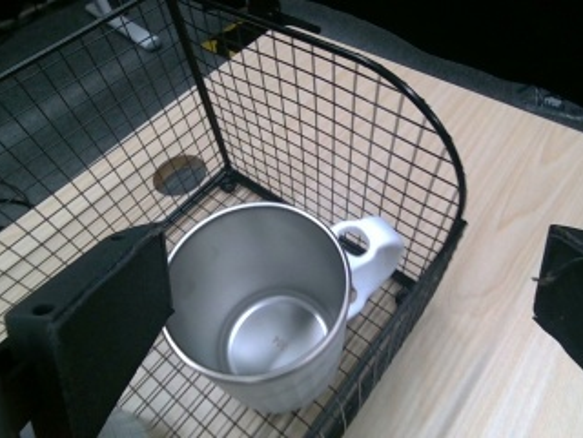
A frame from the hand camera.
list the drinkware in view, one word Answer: Mug
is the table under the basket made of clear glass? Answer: No, it has a light wood-grain top.
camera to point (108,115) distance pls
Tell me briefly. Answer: Looks like 1.378 m.
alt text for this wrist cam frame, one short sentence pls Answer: A metal mug with a white handle sits in a black wire basket on a wooden table, between dark gripper fingers.
